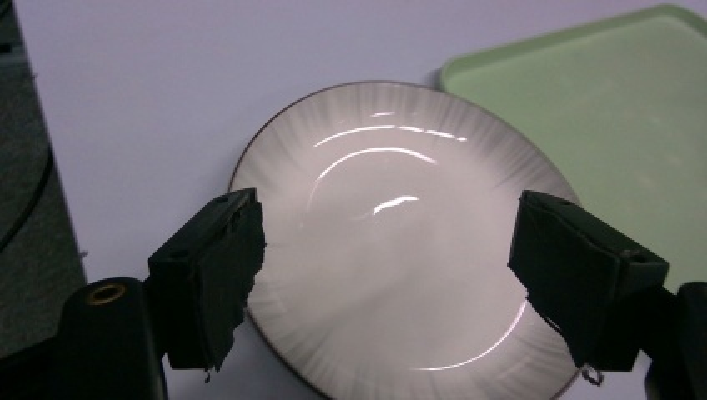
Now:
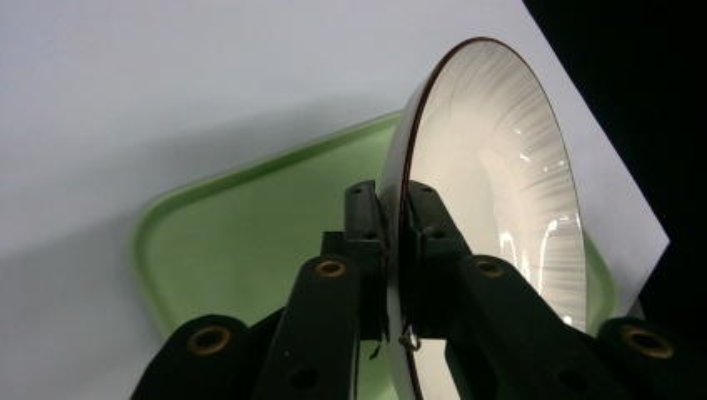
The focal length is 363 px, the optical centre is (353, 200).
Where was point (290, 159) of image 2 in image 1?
[523, 48]
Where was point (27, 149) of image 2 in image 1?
[363, 42]
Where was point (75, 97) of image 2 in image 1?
[378, 18]
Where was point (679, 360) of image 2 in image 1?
on the gripper
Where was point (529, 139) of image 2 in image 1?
out of view
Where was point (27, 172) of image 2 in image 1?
[367, 53]
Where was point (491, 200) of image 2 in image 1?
out of view
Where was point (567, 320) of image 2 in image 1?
out of view
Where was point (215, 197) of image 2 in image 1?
[479, 69]
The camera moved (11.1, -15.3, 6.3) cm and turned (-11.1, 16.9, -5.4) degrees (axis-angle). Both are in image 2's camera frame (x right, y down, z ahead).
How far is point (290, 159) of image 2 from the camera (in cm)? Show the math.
Match in image 1: (523, 48)
Lens distortion: small
Corrected for the turn = (523, 48) rotated by (11.1, -16.9, 5.4) degrees = (431, -11)
Shift in y = -11 - 159 = -170 px
Pixels from centre = -11 - 200 = -211 px
Depth = (focal length · move down - pixels from centre · move ahead) / shift = (363 · (-15.3) - (-211) · 6.3) / (-170) = (-5553.9 - (-1329.3)) / (-170) = -4224.6 / (-170) = 24.9 cm
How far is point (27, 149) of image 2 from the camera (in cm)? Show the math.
Match in image 1: (363, 42)
Lens distortion: small
Corrected for the turn = (363, 42) rotated by (11.1, -16.9, 5.4) degrees = (269, -61)
Shift in x = 269 - 27 = 242 px
Pixels from centre = 269 - 353 = -84 px
Depth = (focal length · move right - pixels from centre · move ahead) / shift = (363 · 11.1 - (-84) · 6.3) / 242 = (4029.3 - (-529.2)) / 242 = 4558.5 / 242 = 18.8 cm
